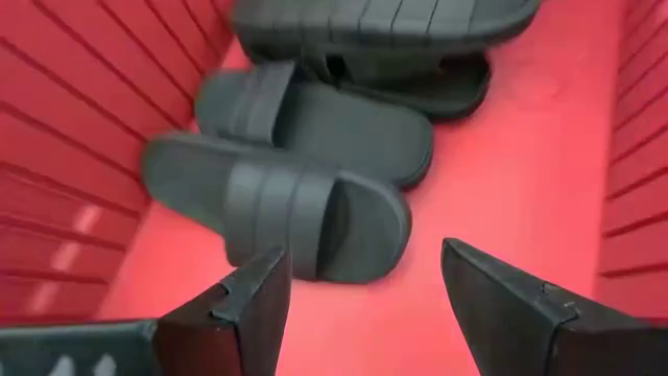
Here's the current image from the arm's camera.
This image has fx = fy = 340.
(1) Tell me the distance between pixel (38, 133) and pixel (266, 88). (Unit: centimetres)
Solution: 16.9 cm
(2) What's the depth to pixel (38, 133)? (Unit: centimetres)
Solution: 22.7 cm
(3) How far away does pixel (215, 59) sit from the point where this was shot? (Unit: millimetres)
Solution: 376 mm
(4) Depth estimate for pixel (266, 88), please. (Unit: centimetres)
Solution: 30.5 cm
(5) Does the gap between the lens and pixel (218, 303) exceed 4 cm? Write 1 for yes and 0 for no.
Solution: 1
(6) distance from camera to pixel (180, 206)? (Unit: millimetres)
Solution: 309 mm
